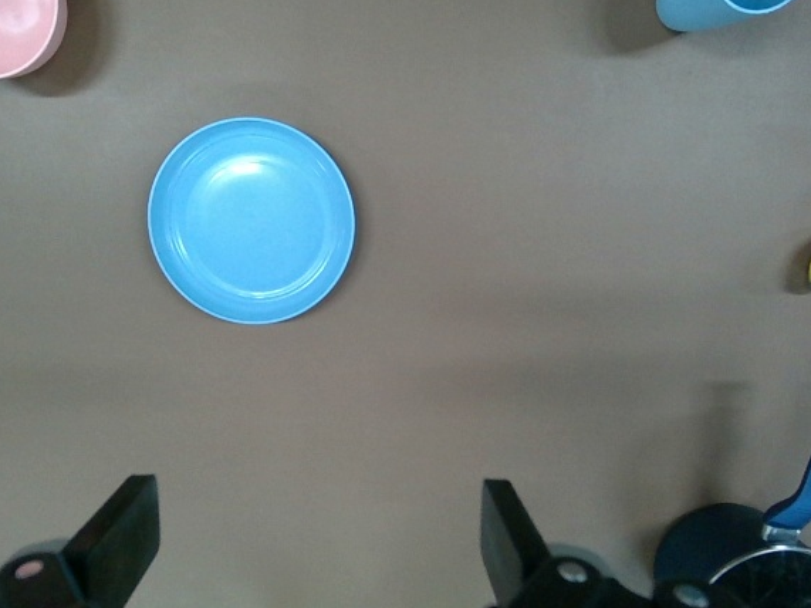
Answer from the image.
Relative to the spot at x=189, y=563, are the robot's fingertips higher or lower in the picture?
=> Higher
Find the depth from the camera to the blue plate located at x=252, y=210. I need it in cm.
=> 54.3 cm
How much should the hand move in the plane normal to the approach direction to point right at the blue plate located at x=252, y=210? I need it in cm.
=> Left 9.3 cm, then up 9.5 cm
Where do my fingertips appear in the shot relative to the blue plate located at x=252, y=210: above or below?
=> Below
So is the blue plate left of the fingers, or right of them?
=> Left
